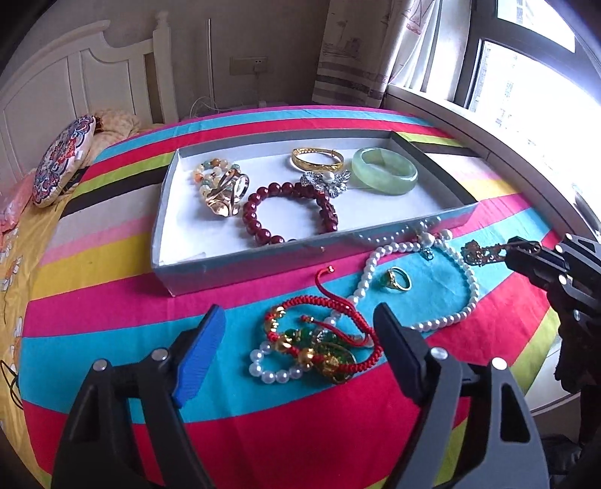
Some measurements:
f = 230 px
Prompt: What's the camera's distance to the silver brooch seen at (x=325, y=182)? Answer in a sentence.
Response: In camera coordinates, the silver brooch seen at (x=325, y=182) has a depth of 21.1 cm.

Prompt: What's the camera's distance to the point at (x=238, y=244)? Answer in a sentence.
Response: In camera coordinates, the point at (x=238, y=244) has a depth of 16.6 cm.

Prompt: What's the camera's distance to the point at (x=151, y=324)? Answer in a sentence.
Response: In camera coordinates, the point at (x=151, y=324) has a depth of 12.1 cm.

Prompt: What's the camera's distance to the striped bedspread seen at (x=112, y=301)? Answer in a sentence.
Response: In camera coordinates, the striped bedspread seen at (x=112, y=301) has a depth of 12.6 cm.

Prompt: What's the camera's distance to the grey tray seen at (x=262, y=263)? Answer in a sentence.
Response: In camera coordinates, the grey tray seen at (x=262, y=263) has a depth of 13.8 cm.

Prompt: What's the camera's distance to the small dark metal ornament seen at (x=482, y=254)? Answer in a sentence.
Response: In camera coordinates, the small dark metal ornament seen at (x=482, y=254) has a depth of 14.0 cm.

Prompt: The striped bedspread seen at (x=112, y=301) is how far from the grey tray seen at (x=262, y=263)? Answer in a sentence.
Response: The actual distance between the grey tray seen at (x=262, y=263) and the striped bedspread seen at (x=112, y=301) is close to 12.1 cm.

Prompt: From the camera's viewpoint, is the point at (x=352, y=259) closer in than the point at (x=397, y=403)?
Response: nope

